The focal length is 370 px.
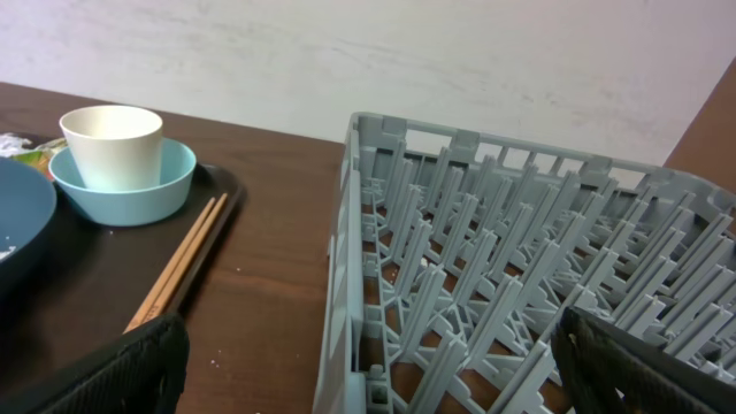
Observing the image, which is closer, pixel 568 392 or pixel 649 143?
pixel 568 392

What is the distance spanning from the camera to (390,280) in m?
0.352

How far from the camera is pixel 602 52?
54.8 cm

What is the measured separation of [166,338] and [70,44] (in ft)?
2.090

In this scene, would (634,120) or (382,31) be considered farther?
(634,120)

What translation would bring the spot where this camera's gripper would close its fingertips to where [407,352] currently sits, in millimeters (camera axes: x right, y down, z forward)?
(32, 73, 179)

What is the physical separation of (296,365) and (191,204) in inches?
8.47

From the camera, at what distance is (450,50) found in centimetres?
54.6

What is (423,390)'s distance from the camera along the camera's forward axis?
0.722ft

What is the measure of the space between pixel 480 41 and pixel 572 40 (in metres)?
0.135

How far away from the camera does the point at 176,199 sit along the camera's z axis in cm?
35.9

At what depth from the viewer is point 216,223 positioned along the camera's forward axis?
0.369m

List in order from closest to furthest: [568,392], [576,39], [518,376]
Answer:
1. [568,392]
2. [518,376]
3. [576,39]

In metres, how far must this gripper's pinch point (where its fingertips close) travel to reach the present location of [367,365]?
0.184

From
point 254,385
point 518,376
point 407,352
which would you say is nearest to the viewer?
point 518,376

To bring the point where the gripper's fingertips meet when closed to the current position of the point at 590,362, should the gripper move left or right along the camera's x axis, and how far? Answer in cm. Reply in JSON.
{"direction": "right", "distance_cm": 5.0}

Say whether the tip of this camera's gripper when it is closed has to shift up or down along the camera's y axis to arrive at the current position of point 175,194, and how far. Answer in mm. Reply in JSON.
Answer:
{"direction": "up", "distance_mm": 45}

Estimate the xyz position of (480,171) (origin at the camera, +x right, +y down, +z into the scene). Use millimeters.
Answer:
(147, -43, 475)

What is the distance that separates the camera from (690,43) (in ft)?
1.780

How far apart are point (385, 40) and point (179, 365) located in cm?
53.1

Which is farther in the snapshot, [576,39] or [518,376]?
[576,39]

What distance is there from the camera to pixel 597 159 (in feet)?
1.625

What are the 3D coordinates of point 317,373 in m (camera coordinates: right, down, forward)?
(-0.033, 0.117, 0.260)

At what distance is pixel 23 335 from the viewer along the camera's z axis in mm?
239

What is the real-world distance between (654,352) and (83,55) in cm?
70.2

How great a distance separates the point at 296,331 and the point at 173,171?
0.717 ft

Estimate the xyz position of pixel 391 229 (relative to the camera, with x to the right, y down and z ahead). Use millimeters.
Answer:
(30, 26, 412)
